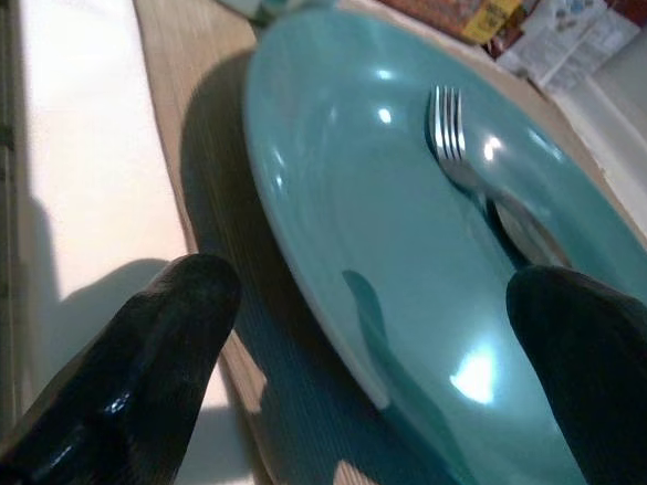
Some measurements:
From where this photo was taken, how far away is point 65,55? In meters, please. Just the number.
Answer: 0.138
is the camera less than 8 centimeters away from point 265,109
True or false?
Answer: false
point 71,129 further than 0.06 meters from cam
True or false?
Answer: true
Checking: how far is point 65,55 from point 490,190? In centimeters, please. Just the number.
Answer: 19.3
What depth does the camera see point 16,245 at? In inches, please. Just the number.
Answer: 4.3
